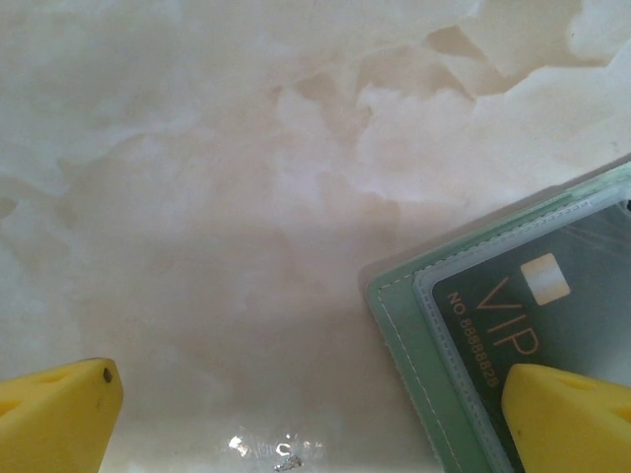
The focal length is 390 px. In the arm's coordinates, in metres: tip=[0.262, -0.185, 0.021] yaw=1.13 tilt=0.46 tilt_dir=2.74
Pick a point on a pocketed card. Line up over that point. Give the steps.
Pocketed card: at (528, 290)
Going straight down, the gripper lands at: (312, 366)
Offset right in the picture ≈ 0.054 m
Offset up in the picture ≈ 0.022 m
Picture right, in the arm's axes = (cos(yaw), sin(yaw)) = (cos(1.13), sin(1.13)) = (0.427, 0.904)
Picture up, in the arm's axes = (-sin(yaw), cos(yaw)) = (-0.904, 0.427)
Move = offset right · picture right + offset up · picture up = 0.054 · (0.427, 0.904) + 0.022 · (-0.904, 0.427) = (0.003, 0.058) m
New position = tip + move = (0.262, -0.185) + (0.003, 0.058) = (0.265, -0.127) m
Distance to move = √(0.003² + 0.058²) = 0.058 m
Lined up before the move (within 0.02 m)? 0.058 ≥ 0.02, so no
